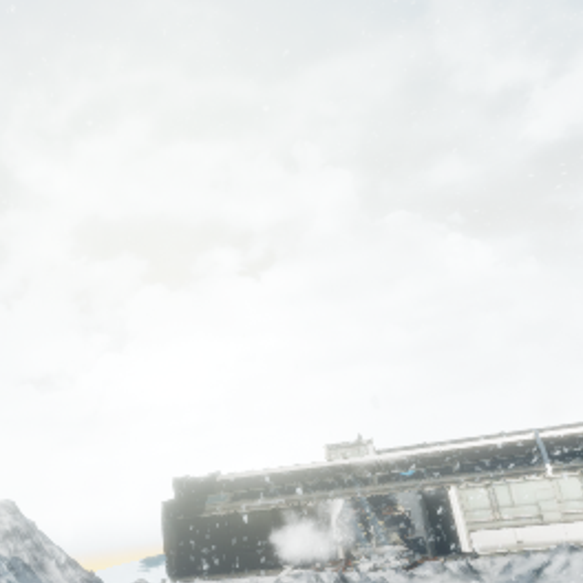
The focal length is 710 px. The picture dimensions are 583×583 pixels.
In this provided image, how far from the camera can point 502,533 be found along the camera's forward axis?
32488 mm

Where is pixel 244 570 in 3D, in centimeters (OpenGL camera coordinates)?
(-271, -1345, -3461)

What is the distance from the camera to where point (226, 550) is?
1378 inches

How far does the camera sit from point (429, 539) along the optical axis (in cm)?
3301

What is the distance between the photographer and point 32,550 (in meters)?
31.1

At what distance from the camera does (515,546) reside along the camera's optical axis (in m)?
32.3

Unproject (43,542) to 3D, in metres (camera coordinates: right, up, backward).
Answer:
(-11.96, -12.00, -32.29)

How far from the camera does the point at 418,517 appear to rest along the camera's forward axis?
109 feet

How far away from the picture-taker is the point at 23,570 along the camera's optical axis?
98.2 feet

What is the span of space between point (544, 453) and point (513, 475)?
1640 millimetres

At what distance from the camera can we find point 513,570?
29513 mm

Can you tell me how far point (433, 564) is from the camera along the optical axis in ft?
97.9

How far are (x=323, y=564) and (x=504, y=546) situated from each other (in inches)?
298

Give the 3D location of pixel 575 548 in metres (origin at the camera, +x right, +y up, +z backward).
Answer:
(10.03, -9.66, -29.54)

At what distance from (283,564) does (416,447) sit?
405 inches
